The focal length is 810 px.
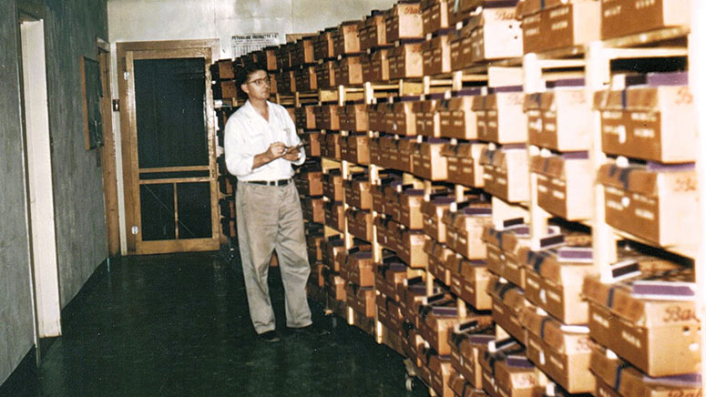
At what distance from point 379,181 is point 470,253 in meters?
1.40

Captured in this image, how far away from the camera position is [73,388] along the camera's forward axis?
167 inches

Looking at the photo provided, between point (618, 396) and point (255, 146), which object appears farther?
point (255, 146)

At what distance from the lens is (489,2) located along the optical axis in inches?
114

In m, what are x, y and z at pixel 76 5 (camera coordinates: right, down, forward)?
(-2.30, -1.61, 6.75)

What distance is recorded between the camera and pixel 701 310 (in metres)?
1.90

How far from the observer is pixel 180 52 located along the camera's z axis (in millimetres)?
8461

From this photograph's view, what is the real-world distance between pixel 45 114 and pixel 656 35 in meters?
4.23

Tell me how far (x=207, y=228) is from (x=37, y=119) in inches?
146

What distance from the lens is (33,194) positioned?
5.14m

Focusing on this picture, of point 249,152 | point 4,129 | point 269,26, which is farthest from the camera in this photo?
point 269,26

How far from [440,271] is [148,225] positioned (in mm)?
5625

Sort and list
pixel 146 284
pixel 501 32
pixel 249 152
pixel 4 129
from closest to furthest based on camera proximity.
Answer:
pixel 501 32
pixel 4 129
pixel 249 152
pixel 146 284

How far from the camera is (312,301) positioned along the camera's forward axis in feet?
19.6

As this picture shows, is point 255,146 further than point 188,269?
No

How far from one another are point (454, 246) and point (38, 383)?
242 cm

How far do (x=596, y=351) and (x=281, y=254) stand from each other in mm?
2994

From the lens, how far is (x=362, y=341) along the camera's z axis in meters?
4.86

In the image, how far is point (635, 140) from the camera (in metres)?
2.01

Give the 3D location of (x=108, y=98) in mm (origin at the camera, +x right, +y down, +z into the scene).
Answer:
(-2504, -1023, 8305)

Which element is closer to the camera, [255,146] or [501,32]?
[501,32]

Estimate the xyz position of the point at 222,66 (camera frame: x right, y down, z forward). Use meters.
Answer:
(-1.17, -1.18, 7.26)

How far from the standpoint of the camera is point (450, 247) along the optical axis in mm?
3508
